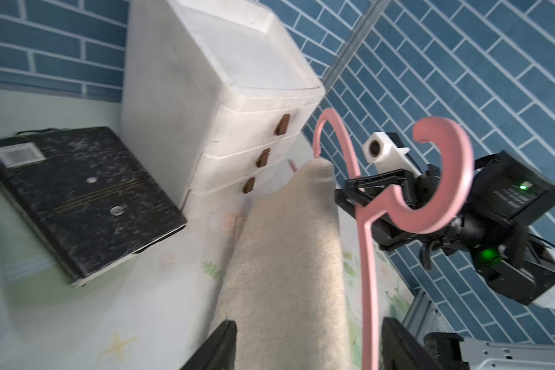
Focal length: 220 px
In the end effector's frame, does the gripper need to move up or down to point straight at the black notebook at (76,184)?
down
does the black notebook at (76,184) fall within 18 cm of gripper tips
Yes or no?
no
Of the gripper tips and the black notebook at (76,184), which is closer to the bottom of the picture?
the gripper tips
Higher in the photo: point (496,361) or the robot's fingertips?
the robot's fingertips
